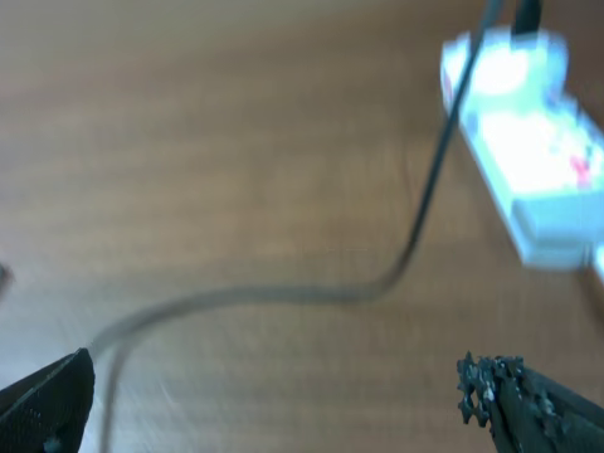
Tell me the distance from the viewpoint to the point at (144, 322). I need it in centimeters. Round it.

23 cm.

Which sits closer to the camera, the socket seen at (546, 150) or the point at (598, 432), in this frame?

The point at (598, 432).

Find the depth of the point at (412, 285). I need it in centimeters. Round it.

22 cm.

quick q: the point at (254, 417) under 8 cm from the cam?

No.

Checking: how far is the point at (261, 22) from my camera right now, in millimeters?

523 mm.

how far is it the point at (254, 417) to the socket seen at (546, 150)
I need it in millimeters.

218 mm.

